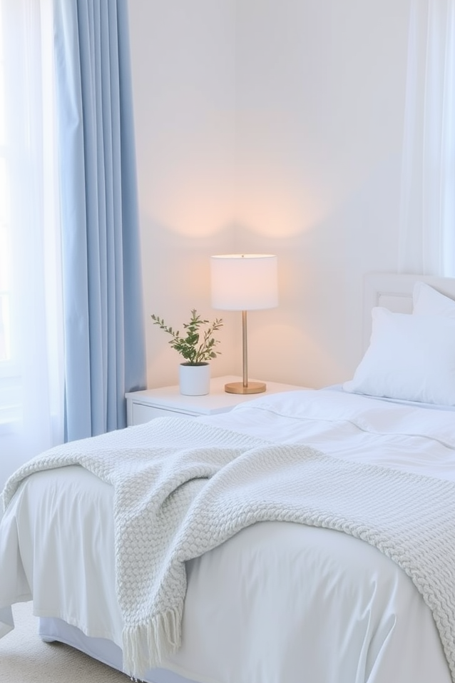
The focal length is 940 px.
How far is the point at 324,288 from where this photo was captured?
4352 mm

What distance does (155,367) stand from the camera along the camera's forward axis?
4.40 meters

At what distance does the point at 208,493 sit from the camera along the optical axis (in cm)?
224

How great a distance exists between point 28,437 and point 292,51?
2119 millimetres

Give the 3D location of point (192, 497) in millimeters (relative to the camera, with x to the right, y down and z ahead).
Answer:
(-86, 380, 2304)

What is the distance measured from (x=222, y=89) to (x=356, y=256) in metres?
1.11

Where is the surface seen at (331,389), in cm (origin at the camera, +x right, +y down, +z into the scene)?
(41, 19, 367)

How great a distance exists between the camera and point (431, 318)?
3470 mm

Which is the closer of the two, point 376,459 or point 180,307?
point 376,459

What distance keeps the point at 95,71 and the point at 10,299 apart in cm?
98

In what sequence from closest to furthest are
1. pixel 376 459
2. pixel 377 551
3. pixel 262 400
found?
pixel 377 551, pixel 376 459, pixel 262 400

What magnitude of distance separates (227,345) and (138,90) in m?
1.33

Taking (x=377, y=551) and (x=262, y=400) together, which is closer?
(x=377, y=551)

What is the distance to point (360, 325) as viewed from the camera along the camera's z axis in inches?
166

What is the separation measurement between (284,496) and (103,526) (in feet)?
1.69

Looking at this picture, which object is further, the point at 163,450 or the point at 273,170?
the point at 273,170

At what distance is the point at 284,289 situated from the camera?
4.54 m

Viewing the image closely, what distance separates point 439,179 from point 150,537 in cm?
214

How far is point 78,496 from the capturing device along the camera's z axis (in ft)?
8.17

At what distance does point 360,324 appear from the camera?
13.9 feet

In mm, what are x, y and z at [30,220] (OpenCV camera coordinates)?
(-775, -477, 3746)

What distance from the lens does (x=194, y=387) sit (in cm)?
410

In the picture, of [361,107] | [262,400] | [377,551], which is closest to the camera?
[377,551]
